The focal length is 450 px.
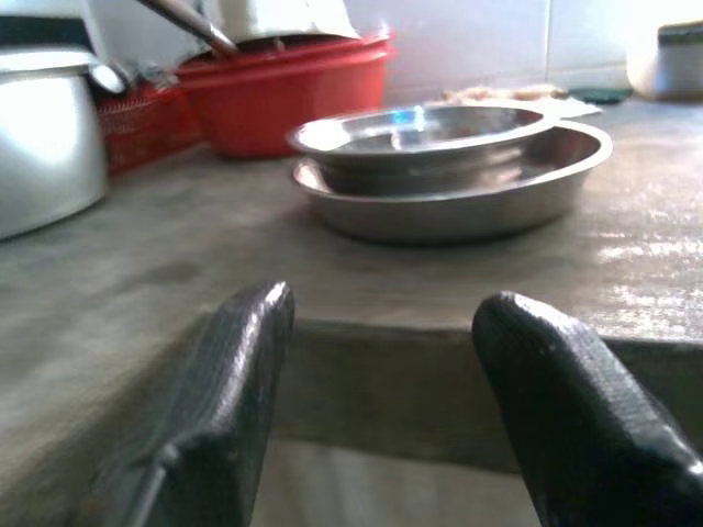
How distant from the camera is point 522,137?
0.220 meters

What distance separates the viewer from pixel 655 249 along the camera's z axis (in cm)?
20.2

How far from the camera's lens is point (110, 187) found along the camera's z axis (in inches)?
18.97

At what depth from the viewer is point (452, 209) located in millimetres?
206

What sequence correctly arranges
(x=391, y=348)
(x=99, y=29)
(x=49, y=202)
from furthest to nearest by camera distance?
(x=99, y=29), (x=49, y=202), (x=391, y=348)

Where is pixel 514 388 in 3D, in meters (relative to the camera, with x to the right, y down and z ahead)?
(0.030, 0.023, 0.083)

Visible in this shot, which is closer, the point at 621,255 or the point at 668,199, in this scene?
the point at 621,255

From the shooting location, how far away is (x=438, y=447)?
19.8 cm

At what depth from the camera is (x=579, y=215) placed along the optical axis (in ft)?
0.808

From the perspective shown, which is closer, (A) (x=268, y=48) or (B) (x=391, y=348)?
(B) (x=391, y=348)

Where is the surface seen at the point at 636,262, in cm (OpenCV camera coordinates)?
(12.2, -0.1, 19.3)

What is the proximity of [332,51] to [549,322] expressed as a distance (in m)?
0.431

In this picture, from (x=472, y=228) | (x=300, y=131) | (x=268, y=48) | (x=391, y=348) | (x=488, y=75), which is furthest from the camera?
(x=488, y=75)

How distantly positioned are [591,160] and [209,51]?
1.235 ft

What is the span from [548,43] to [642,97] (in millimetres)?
149

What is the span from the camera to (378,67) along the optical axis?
1.634 feet

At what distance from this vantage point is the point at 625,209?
0.248 metres

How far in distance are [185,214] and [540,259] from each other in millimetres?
265

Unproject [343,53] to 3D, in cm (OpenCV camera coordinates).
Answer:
(-1.2, -21.5, 45.2)

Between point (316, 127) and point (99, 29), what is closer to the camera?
point (316, 127)

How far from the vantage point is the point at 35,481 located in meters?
0.133

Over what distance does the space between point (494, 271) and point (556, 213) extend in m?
0.064

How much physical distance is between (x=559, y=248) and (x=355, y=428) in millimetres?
129
